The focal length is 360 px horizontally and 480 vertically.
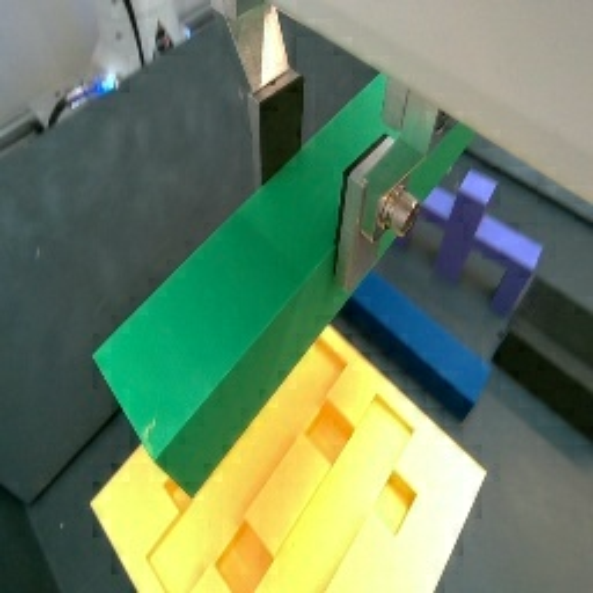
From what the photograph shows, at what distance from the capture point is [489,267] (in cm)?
45.4

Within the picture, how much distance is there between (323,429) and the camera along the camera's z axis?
0.338m

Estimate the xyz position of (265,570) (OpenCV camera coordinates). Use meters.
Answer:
(-0.019, 0.164, 0.289)

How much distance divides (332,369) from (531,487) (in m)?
0.202

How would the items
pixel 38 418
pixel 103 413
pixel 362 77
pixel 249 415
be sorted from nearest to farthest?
pixel 249 415
pixel 38 418
pixel 103 413
pixel 362 77

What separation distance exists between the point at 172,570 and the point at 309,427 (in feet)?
0.456

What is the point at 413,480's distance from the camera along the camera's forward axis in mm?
292

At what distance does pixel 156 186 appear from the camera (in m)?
0.396

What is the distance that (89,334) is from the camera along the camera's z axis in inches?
14.31

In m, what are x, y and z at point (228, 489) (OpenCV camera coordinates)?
(-0.051, 0.120, 0.303)

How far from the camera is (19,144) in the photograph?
0.671 m

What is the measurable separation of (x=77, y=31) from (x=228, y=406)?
0.818 meters

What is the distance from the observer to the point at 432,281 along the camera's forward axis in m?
0.449

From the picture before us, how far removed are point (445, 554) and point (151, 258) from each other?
0.344 m

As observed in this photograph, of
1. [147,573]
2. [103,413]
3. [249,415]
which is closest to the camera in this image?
[249,415]

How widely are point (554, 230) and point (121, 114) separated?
0.543 meters

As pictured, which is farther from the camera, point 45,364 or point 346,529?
point 45,364

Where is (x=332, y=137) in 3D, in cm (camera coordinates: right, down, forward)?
(1.8, -5.2, 15.4)

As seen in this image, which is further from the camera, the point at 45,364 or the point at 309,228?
the point at 45,364

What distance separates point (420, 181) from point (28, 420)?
0.371 m

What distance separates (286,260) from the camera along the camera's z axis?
0.127m

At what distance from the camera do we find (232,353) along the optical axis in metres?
0.112

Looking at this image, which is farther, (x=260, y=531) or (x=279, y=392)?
(x=279, y=392)
